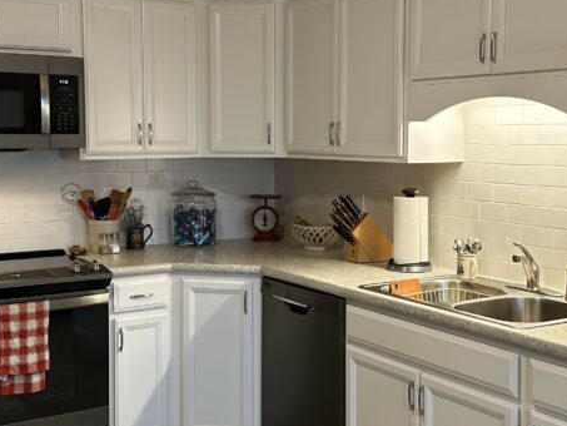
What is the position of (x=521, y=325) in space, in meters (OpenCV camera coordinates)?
(0.72, 0.34, 2.66)

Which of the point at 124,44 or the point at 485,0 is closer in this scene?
the point at 485,0

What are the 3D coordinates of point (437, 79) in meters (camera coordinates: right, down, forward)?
(0.58, -0.50, 3.31)

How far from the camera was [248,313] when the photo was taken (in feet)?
13.0

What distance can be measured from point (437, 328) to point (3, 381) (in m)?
1.78

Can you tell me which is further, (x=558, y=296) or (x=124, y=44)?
(x=124, y=44)

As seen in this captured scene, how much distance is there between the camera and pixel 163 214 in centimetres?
463

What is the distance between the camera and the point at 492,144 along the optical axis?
3507 millimetres

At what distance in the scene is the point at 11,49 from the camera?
3875 mm

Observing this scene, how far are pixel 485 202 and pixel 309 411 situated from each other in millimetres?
1125

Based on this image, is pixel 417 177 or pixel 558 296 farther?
pixel 417 177

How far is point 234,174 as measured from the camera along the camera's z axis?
4853 millimetres

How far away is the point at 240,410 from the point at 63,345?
859 mm

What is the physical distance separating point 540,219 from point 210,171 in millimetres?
2017

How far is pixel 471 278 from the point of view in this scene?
3519 millimetres

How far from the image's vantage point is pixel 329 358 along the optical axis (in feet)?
11.5

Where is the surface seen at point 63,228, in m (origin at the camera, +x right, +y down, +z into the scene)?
(-1.09, 0.08, 4.36)

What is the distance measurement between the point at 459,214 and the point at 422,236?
182mm

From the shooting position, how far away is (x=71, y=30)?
13.1 feet

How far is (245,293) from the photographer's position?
3.96m

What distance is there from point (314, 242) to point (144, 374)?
1033 mm
